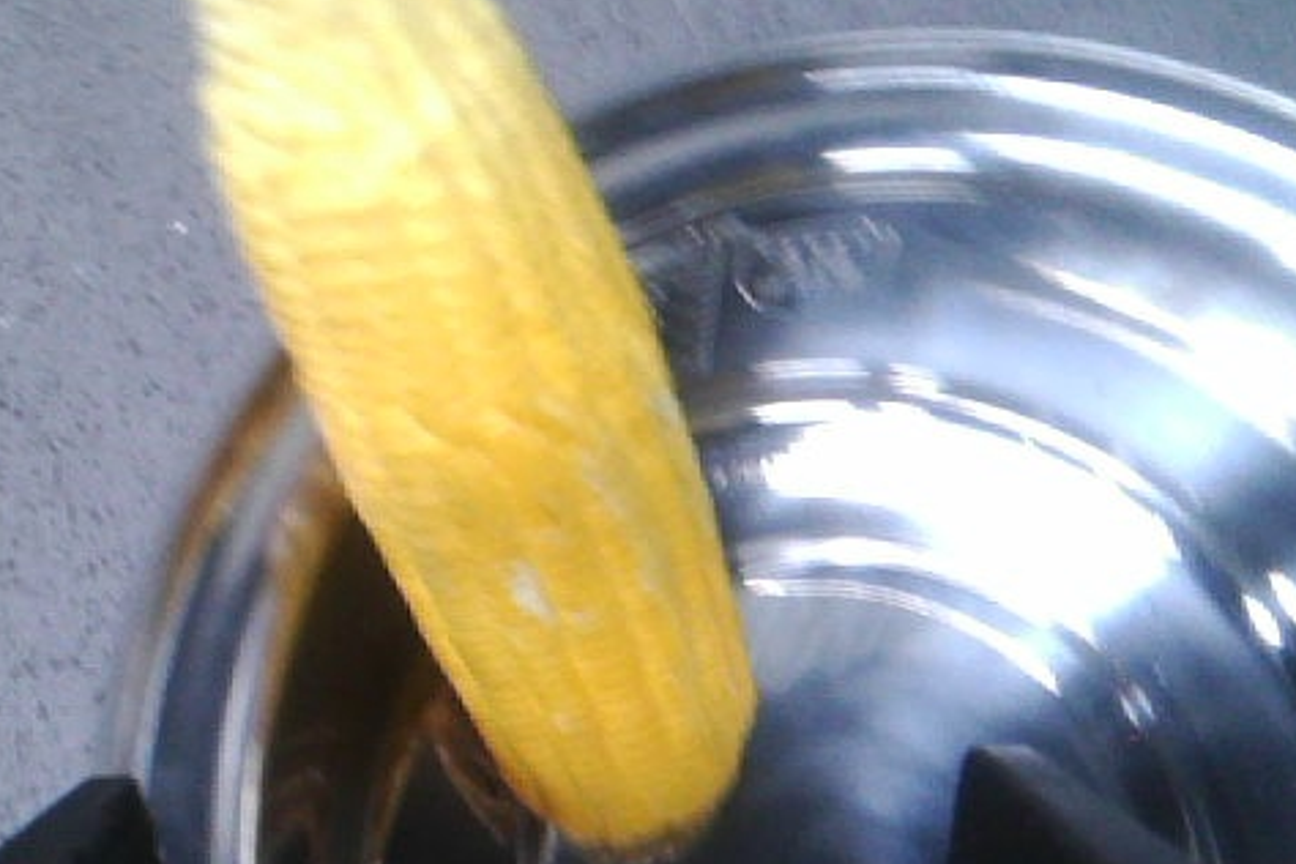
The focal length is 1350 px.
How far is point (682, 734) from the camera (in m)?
0.18
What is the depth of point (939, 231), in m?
0.22
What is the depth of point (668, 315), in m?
0.22
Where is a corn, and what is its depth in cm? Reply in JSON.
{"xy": [452, 293], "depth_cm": 14.7}
